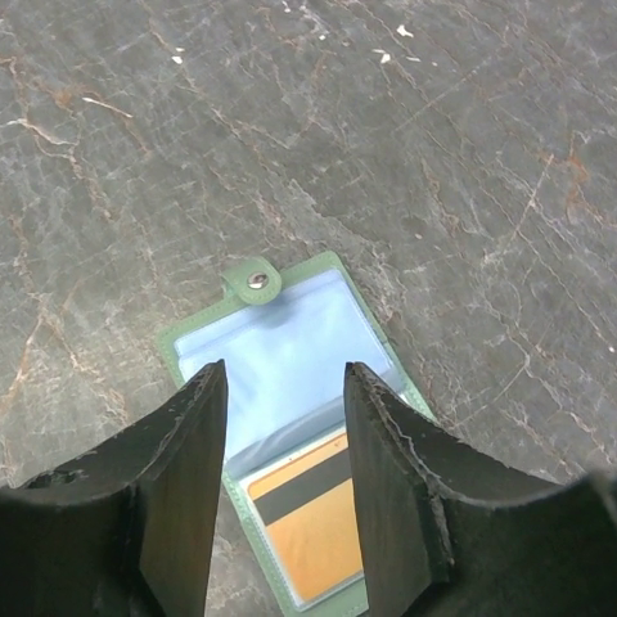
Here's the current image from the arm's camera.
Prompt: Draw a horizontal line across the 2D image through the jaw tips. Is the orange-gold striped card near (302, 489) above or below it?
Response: Below.

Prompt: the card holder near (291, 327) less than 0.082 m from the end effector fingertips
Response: No.

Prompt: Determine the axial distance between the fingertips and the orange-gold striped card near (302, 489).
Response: 16 mm.

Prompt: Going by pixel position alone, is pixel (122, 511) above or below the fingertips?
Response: Below.

